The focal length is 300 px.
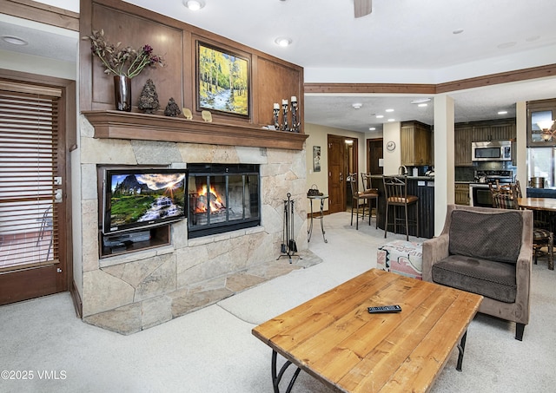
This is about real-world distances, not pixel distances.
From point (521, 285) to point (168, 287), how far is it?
9.99ft

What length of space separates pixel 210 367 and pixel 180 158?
2.01 meters

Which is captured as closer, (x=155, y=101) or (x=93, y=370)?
(x=93, y=370)

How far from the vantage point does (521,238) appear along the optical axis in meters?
2.51

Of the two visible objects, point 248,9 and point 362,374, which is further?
point 248,9

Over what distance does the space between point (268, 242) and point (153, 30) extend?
276 centimetres

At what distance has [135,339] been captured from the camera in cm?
223

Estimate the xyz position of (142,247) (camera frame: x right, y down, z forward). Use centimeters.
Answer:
(-134, 51, 294)

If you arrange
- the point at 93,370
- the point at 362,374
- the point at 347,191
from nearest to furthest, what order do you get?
the point at 362,374 → the point at 93,370 → the point at 347,191

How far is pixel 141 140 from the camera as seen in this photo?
2844mm

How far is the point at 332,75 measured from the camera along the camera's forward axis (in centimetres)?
462

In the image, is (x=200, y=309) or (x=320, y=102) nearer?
(x=200, y=309)

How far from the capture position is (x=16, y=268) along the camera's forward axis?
288 cm

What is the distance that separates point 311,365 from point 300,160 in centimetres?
347

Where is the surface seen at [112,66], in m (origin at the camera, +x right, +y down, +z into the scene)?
(-1.48, -1.17, 2.65)

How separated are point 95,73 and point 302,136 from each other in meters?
2.56

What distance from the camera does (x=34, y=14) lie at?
235 centimetres

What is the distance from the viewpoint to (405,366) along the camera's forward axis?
1.22m

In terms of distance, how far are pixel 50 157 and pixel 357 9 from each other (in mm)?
3241

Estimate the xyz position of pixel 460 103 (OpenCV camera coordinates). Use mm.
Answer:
(3265, -1667, 5309)

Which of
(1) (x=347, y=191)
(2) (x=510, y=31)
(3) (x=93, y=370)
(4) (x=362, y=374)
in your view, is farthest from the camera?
(1) (x=347, y=191)

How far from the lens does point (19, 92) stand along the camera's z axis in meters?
2.87

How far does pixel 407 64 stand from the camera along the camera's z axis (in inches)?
175
